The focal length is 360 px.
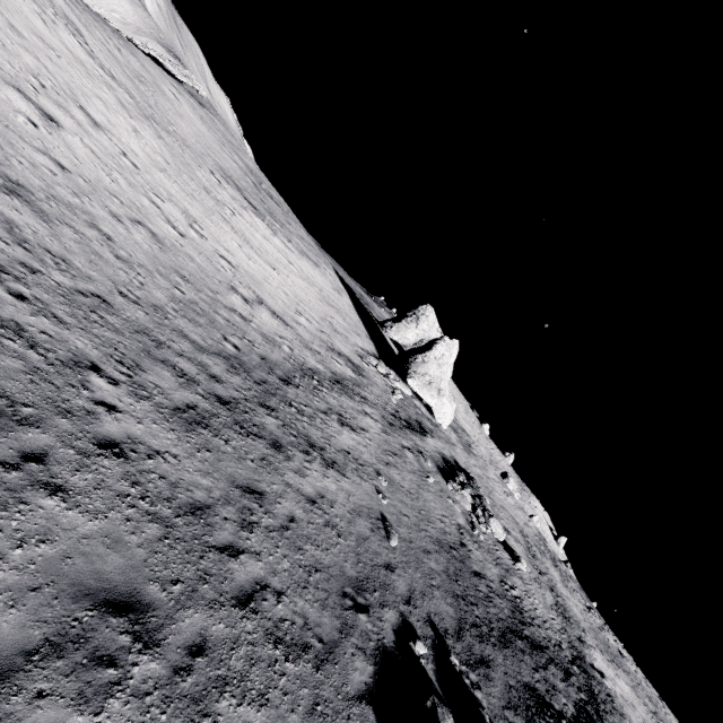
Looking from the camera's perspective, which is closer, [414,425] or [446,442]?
[414,425]

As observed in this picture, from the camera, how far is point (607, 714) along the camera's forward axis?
595 inches

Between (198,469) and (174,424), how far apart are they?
4.44ft

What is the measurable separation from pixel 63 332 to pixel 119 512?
4.64m

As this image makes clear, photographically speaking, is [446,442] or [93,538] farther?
[446,442]

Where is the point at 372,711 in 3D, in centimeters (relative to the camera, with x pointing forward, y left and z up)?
(745, -22, -721)

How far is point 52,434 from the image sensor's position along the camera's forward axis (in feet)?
21.5

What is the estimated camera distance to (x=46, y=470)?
19.8 ft

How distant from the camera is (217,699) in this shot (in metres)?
5.57

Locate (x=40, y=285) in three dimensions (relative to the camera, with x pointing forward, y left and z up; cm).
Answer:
(885, 787, 187)

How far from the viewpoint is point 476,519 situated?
66.7ft

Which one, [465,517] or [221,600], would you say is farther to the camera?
[465,517]

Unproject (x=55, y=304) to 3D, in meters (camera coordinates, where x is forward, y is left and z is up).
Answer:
(8.82, 7.46, 1.39)

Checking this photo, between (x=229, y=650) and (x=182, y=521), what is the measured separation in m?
2.50

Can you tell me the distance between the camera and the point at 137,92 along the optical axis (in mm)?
21891

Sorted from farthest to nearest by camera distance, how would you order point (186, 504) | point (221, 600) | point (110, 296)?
point (110, 296), point (186, 504), point (221, 600)

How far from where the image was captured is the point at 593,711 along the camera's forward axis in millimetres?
14406

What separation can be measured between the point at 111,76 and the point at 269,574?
2649cm

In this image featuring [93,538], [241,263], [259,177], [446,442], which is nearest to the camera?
[93,538]

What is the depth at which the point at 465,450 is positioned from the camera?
106 feet

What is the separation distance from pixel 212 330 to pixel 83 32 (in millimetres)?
20320

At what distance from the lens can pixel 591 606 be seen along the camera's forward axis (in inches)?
1235

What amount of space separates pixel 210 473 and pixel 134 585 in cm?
320
